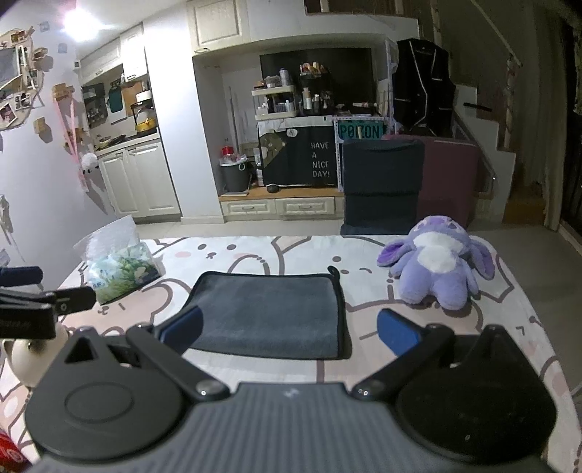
Looking at the surface at 256,304 and the surface at 143,132, the one further back is the surface at 143,132.
A straight line from the surface at 467,195 to the surface at 235,83 would be 2.18 metres long.
Comparing the surface at 494,145 and the surface at 235,83, the smaller distance from the camera belongs to the surface at 494,145.
Relative to the camera, the surface at 467,195 sits at a depth of 1.69 metres.
Relative to the camera, the surface at 297,204 sits at a depth of 2.21 metres.
